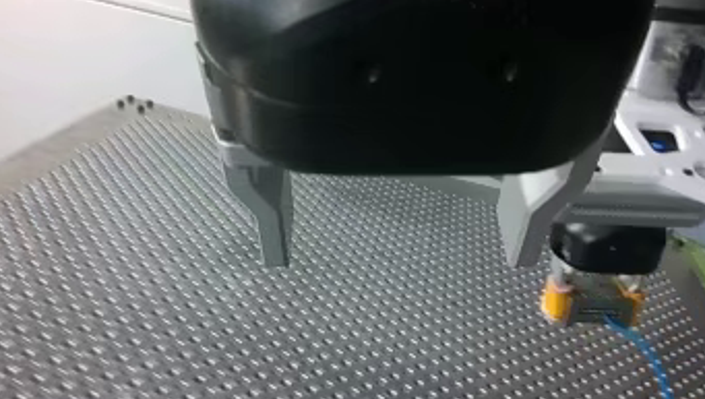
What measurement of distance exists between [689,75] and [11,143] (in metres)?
1.640

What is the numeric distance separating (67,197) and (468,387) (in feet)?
1.449

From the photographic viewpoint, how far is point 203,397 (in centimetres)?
43.8

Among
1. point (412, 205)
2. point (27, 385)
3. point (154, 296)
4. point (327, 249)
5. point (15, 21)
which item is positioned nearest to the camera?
point (27, 385)

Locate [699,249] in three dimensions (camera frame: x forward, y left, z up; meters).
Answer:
(0.861, -0.474, -0.068)

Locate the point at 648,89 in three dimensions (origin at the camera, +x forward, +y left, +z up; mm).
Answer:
(359, -166, 61)

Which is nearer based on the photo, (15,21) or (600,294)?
(600,294)

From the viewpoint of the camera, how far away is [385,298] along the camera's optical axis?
1.953 ft

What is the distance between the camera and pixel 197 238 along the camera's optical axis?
24.66 inches

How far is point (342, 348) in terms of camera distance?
51.6cm

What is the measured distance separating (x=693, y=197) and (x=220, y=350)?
1.128 feet

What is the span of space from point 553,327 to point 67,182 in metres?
0.524

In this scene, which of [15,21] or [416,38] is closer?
[416,38]

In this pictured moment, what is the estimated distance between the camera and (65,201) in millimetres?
641

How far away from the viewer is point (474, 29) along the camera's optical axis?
0.077m

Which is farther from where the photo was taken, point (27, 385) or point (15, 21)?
point (15, 21)

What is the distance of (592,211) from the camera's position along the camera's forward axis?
32.3 centimetres

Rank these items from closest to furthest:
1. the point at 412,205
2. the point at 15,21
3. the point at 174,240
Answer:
the point at 174,240, the point at 412,205, the point at 15,21

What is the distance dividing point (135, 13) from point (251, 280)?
100.2cm

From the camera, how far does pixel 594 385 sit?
1.760ft

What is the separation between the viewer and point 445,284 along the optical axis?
64.1 centimetres

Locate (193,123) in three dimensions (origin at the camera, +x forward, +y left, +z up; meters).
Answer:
(0.904, 0.227, 0.109)

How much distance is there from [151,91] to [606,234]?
1.247 m
